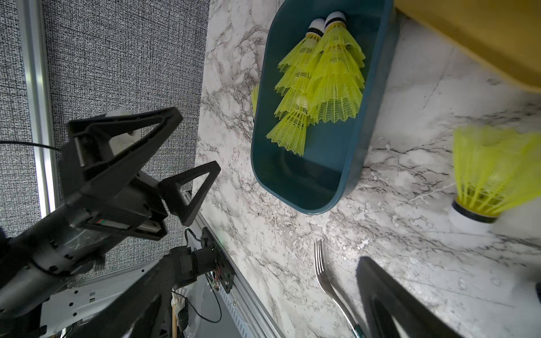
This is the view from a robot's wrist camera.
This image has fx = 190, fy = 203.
The left/right gap between the gripper fingers and the yellow tray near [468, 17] measures one hundred seventy-seven millimetres to the right.
The distance separating the teal storage box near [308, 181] from the fingertips is two hundred eighteen millimetres.
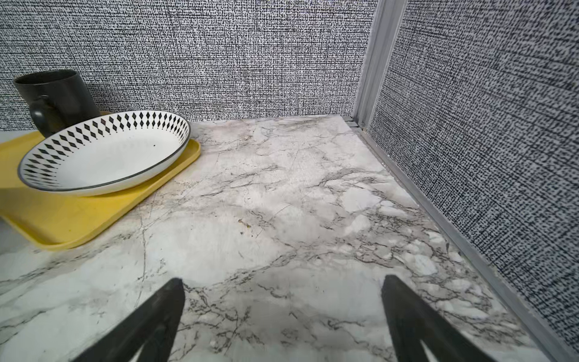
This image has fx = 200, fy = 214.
The left/right gap between the gripper fingers and the yellow tray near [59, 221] measures two hundred sixty-five millimetres to the left.
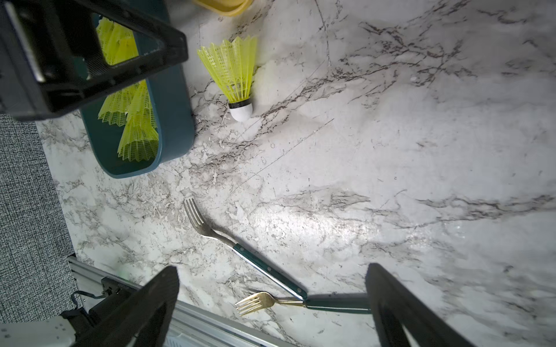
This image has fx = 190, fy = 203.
The left/right gap between the gripper fingers and the top shuttlecock measures forty-two millimetres to the left.
